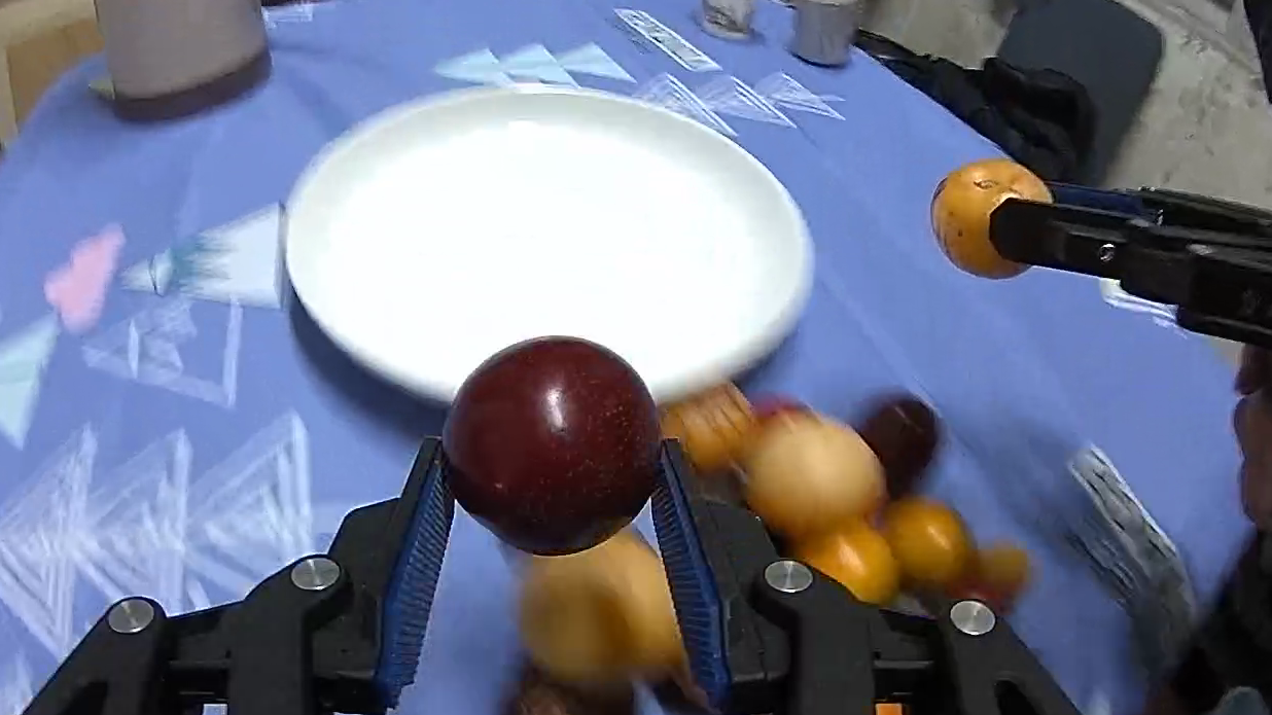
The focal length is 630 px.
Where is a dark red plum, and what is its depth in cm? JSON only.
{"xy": [553, 445], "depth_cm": 10.0}
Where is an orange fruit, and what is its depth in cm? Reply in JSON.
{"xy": [965, 219], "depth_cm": 16.5}
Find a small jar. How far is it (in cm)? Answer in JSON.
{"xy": [823, 16], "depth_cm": 54.3}
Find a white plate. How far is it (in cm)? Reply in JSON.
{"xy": [446, 211], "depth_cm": 34.6}
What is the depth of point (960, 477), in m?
0.229
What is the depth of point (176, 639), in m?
0.062
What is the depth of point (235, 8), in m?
0.442
